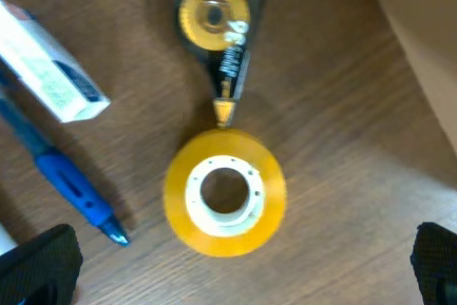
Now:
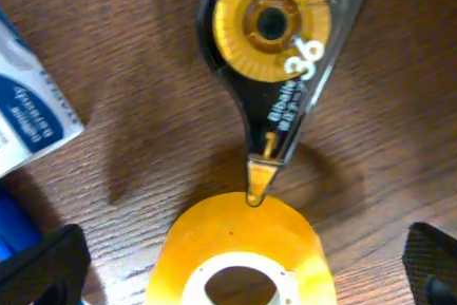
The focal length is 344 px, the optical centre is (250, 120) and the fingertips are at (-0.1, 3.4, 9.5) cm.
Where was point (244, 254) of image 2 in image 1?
[222, 157]
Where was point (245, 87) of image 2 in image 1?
[205, 55]
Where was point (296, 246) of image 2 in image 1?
[255, 150]
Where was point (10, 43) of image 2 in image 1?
[63, 50]
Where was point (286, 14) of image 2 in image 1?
[221, 8]
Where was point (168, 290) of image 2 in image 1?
[177, 190]
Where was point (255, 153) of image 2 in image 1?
[218, 97]
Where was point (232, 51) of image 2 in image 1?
[195, 35]
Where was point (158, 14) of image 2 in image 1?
[147, 23]
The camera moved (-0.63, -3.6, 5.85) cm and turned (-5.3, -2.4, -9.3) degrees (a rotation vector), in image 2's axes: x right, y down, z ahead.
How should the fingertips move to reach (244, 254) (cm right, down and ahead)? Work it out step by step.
In image 1: (222, 157)
Lens distortion: small
With the camera's turn undone = (222, 157) rotated by (5.3, 2.4, 9.3) degrees = (234, 121)
Shift in y = 121 - 254 = -133 px
Pixels from centre = 121 - 120 = 1 px
Depth = (focal length * move down - pixels from centre * move ahead) / shift = (344 * (-3.6) - 1 * 5.85) / (-133) = (-1238.4 - 5.85) / (-133) = -1244.25 / (-133) = 9.4 cm
Right of the camera = (x - centre x) * depth / focal length = (244 - 250) * 9.4 / 344 = -0.2 cm
Down from the camera = (y - centre y) * depth / focal length = (254 - 120) * 9.4 / 344 = 3.7 cm
From the fingertips = (right, down, depth) - fingertips = (-0.2, 3.7, 9.4) - (-0.1, 3.4, 9.5) = (-0.1, 0.3, -0.1) cm
Between the fingers? yes
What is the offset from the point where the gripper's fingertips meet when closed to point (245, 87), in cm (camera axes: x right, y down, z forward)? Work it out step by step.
In image 1: (205, 55)
Lens distortion: small
With the camera's turn undone = (205, 55) rotated by (5.3, 2.4, 9.3) degrees = (233, 16)
Shift in y = 16 - 87 = -71 px
Pixels from centre = 16 - 120 = -104 px
Depth = (focal length * move down - pixels from centre * move ahead) / shift = (344 * (-3.6) - (-104) * 5.85) / (-71) = (-1238.4 - (-608.4)) / (-71) = -630 / (-71) = 8.9 cm
Right of the camera = (x - centre x) * depth / focal length = (245 - 250) * 8.9 / 344 = -0.1 cm
Down from the camera = (y - centre y) * depth / focal length = (87 - 120) * 8.9 / 344 = -0.9 cm
From the fingertips = (right, down, depth) - fingertips = (-0.1, -0.9, 8.9) - (-0.1, 3.4, 9.5) = (0.0, -4.3, -0.6) cm
Between the fingers? no
